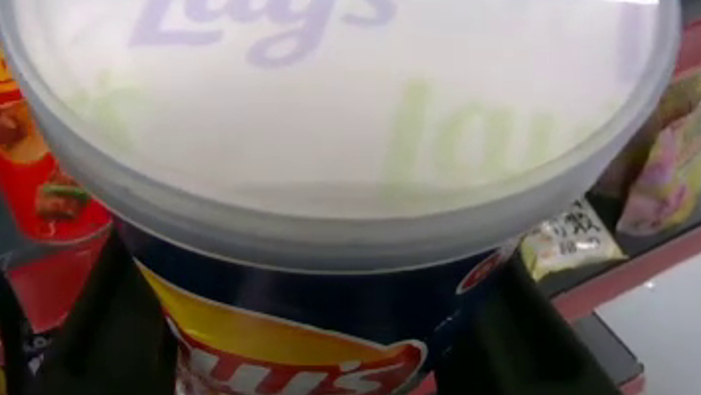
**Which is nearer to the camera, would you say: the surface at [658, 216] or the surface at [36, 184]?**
The nearer one is the surface at [36, 184].

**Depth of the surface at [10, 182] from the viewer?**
It's roughly 30.2 cm from the lens.

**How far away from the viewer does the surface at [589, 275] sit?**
Its depth is about 87.7 cm.

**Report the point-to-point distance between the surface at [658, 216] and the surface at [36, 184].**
Somewhere around 81.9 cm.

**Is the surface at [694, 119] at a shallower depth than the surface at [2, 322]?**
No

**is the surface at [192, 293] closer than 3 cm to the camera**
No

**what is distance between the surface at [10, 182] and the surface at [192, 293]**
That's roughly 28.3 cm.

